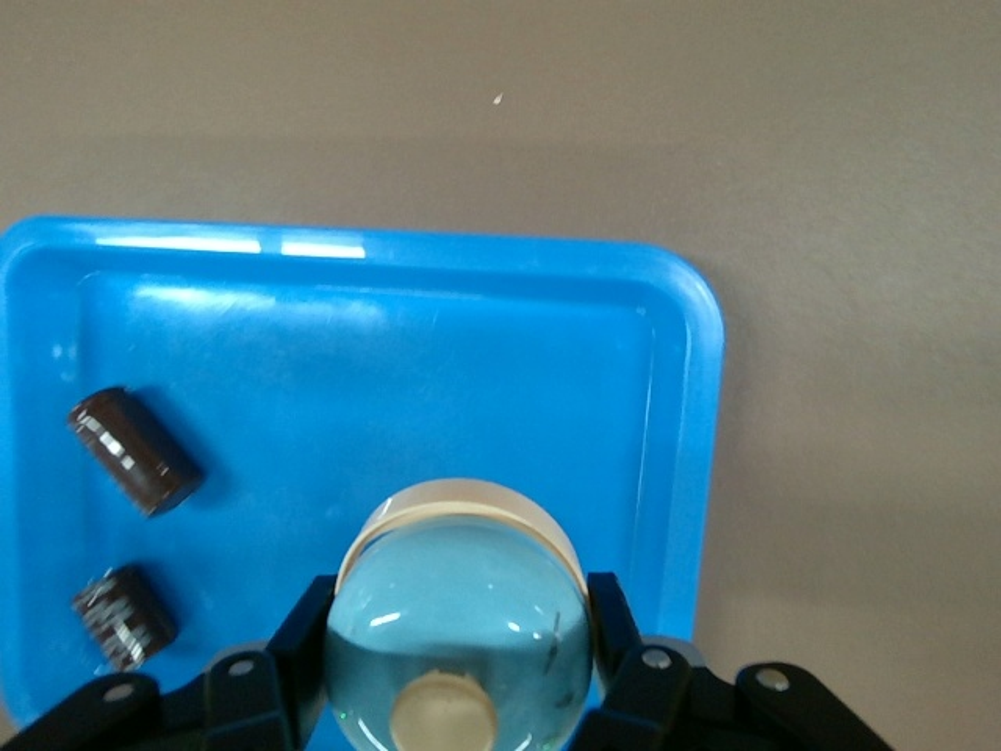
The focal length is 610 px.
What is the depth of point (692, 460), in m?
0.234
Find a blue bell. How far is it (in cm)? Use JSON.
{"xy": [462, 618], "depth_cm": 11.5}
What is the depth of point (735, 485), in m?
0.263
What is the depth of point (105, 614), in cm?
29.3
